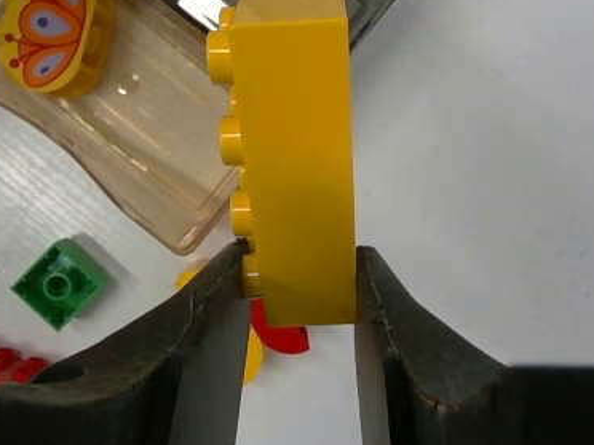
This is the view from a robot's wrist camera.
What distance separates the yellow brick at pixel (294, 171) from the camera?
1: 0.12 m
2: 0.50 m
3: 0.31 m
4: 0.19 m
1
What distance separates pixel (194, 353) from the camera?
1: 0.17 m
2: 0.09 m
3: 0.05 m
2
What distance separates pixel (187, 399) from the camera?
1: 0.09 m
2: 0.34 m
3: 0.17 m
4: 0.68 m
1
